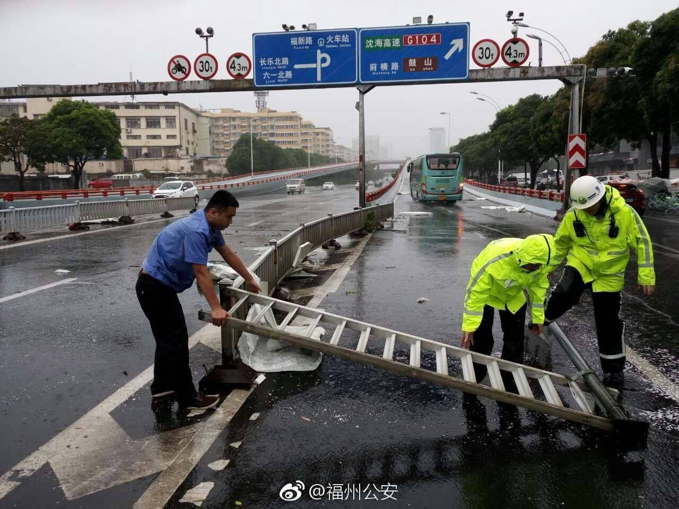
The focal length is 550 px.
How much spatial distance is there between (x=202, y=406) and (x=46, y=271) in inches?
288

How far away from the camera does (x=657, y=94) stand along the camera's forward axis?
2280cm

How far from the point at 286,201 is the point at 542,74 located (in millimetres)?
23238

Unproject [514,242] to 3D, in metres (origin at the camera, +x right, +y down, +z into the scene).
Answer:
(1.37, -0.10, 4.28)

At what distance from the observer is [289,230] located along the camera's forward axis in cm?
1709

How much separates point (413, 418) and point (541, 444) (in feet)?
2.83

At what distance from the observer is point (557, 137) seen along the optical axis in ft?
118

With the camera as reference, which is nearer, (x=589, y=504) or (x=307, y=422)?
(x=589, y=504)

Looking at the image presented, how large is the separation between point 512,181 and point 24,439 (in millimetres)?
64043

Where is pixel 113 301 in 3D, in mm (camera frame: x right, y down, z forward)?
(-3157, 657, 7660)

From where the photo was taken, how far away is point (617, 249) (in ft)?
14.9

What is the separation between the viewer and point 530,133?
144 feet

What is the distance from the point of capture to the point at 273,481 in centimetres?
313

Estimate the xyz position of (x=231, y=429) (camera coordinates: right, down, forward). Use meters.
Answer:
(-0.74, 1.20, 3.77)

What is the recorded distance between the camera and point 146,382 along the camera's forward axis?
468 cm

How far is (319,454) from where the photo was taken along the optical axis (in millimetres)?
3426

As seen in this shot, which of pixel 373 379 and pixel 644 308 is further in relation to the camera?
pixel 644 308

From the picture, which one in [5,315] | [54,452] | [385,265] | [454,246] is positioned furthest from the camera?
[454,246]

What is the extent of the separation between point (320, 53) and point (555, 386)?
59.2 feet

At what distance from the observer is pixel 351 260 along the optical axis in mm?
11484

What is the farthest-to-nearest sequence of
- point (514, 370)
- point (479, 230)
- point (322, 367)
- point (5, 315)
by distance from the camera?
point (479, 230)
point (5, 315)
point (322, 367)
point (514, 370)

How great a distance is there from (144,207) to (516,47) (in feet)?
52.3

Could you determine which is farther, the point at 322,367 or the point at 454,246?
the point at 454,246
